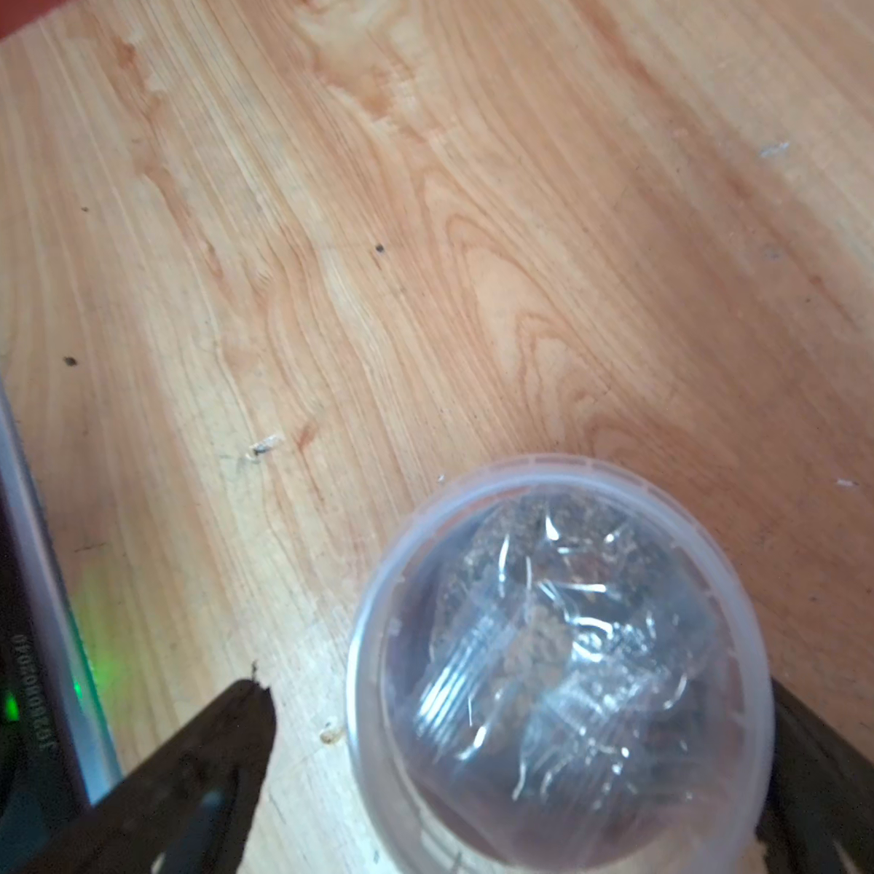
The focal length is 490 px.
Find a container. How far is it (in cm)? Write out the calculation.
Location: (562, 699)
Edges: (349, 664), (767, 664)
Apparent size = 767 - 349 = 418 px
Physical size ≈ 6.8 cm
Depth = focal length × physical size / apparent size = 490 × 6.8 / 418 = 8.0 cm
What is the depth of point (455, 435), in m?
0.15
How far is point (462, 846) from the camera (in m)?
0.08
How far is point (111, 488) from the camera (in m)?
0.16
